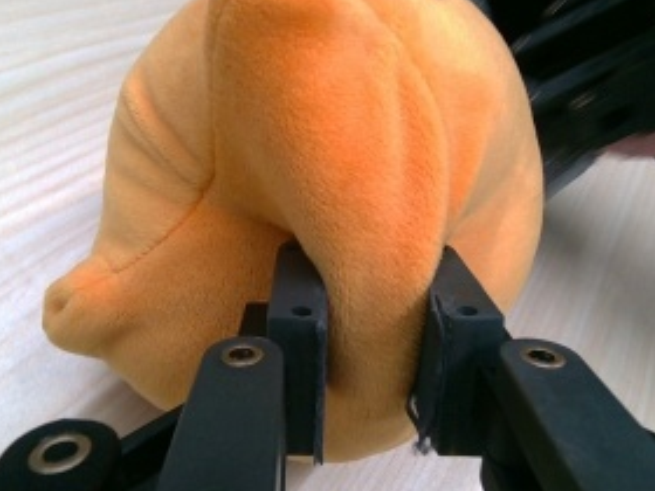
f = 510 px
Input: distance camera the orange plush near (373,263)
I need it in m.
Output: Roughly 0.083 m.
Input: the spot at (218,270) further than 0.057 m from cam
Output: Yep.
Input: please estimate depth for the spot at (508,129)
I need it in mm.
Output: Roughly 98 mm.
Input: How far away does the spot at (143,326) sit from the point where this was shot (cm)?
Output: Roughly 10.1 cm.
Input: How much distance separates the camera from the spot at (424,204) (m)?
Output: Roughly 0.084 m.
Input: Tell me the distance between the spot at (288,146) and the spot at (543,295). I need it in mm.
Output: Roughly 195 mm.
